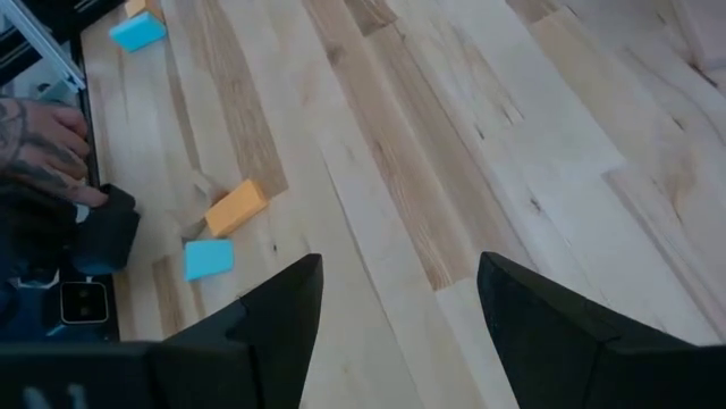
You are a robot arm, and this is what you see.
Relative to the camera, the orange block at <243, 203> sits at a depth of 35.7 centimeters.
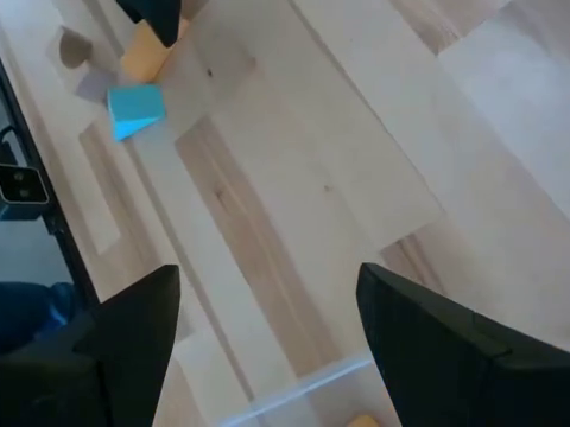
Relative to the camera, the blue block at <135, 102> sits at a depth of 31.0 centimeters.
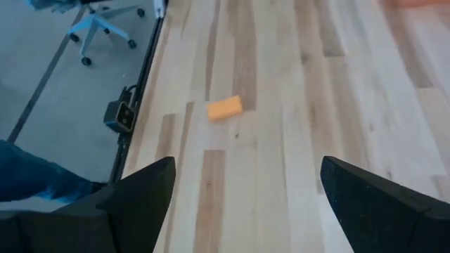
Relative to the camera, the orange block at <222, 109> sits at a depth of 40.5 centimeters.
